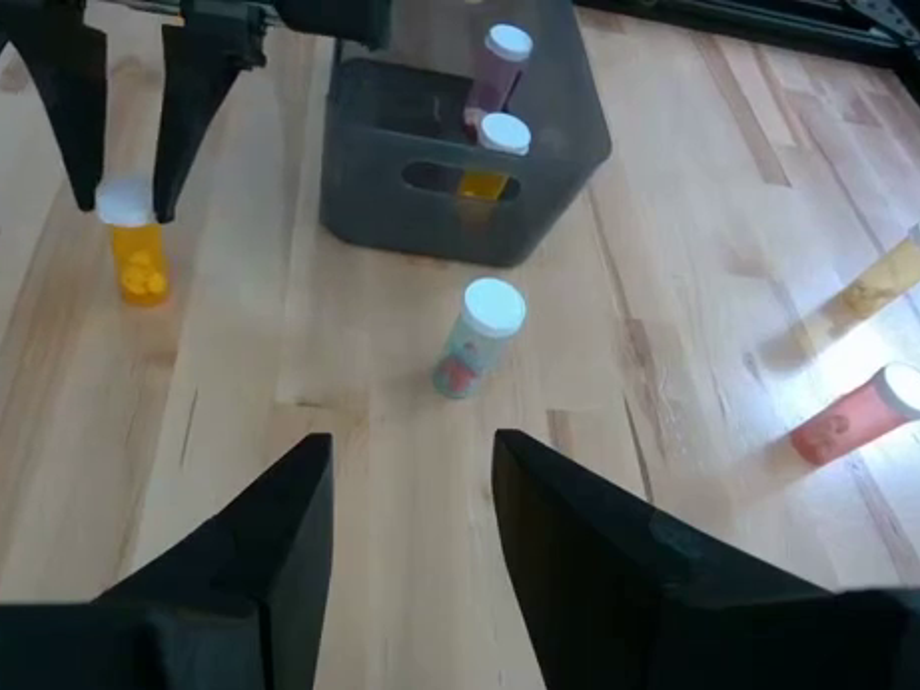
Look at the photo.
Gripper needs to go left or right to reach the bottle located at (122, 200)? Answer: Left for the bottle located at (122, 200).
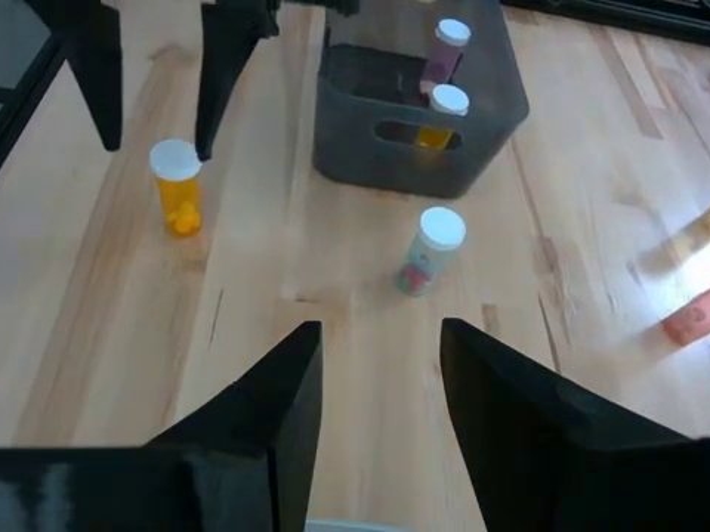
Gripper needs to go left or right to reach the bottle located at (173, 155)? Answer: Left for the bottle located at (173, 155).
